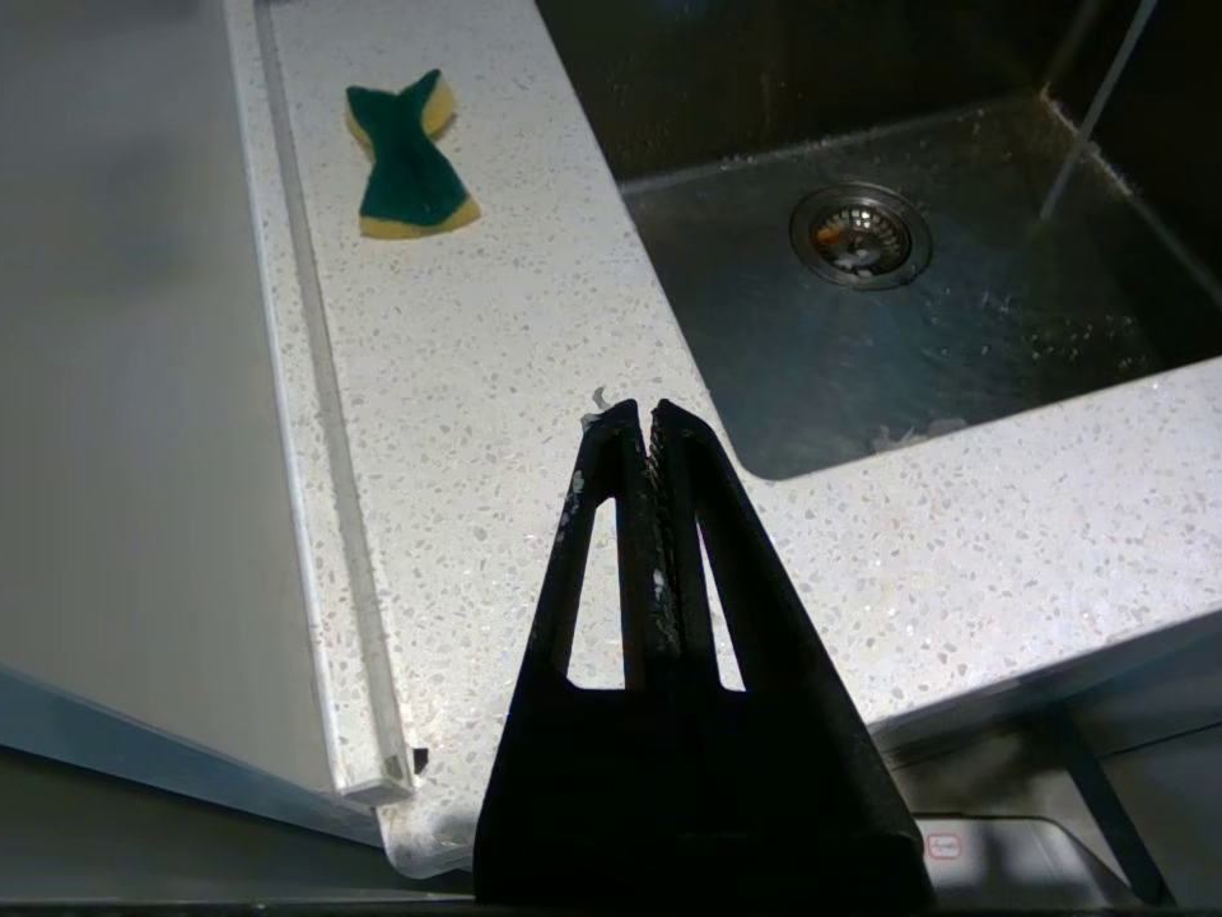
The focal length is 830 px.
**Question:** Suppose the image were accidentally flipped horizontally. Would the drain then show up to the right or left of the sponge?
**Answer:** left

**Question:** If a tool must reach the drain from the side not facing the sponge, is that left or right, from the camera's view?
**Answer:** right

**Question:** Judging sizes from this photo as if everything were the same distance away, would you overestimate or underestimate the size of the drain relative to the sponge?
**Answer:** underestimate

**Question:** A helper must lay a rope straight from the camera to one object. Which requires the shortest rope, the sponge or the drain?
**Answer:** the sponge

